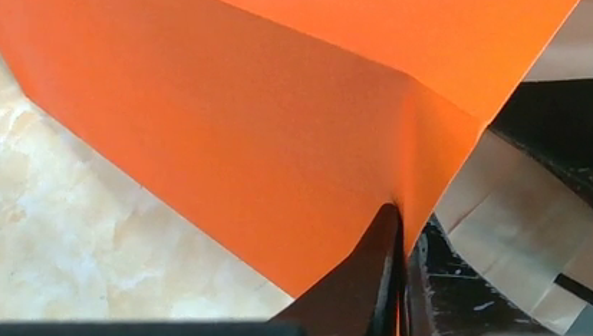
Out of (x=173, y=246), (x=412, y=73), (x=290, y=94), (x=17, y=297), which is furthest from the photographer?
(x=173, y=246)

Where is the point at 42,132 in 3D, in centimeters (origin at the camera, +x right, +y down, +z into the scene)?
(-12.2, -1.8, 32.8)

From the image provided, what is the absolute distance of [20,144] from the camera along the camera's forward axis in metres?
0.324

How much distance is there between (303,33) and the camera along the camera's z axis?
117mm

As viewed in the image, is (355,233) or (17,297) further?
(17,297)

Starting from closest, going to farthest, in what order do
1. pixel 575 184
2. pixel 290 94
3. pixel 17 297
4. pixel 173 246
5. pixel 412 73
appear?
pixel 412 73 → pixel 290 94 → pixel 575 184 → pixel 17 297 → pixel 173 246

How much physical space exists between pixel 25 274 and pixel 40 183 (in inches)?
1.71

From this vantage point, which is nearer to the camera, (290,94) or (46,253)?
(290,94)

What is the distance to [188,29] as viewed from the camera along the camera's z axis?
147 mm

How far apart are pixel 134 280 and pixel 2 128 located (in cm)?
9.6

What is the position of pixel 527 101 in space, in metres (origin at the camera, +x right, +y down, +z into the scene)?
(0.084, -0.024, 0.215)

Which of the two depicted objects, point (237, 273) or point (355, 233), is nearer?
point (355, 233)

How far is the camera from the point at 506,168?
8.95 inches

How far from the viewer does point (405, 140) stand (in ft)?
0.369

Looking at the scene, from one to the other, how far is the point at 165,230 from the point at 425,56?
0.846 feet

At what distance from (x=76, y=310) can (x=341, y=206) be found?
0.707 feet

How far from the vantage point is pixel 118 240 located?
13.08 inches

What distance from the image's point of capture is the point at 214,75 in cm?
15.2

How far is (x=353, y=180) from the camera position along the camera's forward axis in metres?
0.135

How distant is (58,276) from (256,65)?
22.4 centimetres

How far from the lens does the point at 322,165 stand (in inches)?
5.57

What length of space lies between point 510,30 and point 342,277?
0.052 meters

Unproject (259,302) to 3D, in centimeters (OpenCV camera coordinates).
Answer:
(-1.9, 7.3, 35.3)
